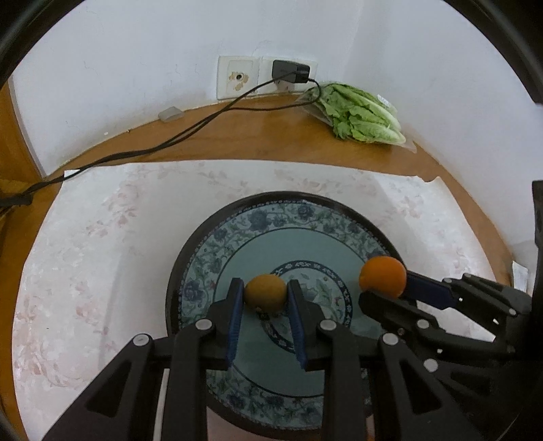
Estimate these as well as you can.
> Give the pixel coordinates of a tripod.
I can't answer that: there isn't a tripod in the photo.
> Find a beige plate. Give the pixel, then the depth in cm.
I don't see any beige plate in this image.
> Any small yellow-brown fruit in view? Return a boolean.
true
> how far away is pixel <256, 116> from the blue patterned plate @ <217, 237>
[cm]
Roughly 25.2 centimeters.
